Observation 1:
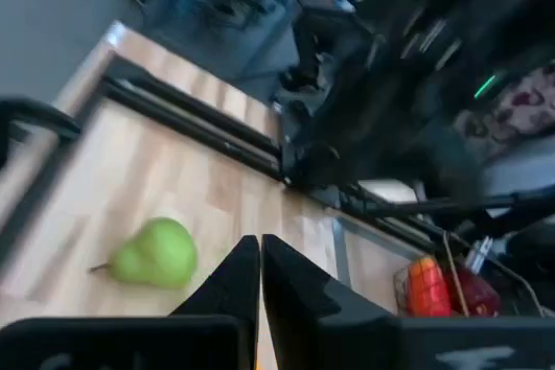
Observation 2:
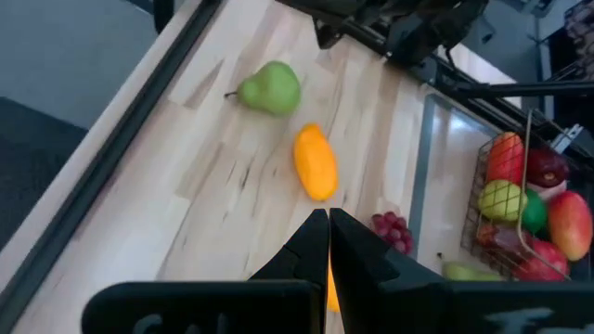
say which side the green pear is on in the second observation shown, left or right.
Right
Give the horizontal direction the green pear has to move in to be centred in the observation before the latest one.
Right
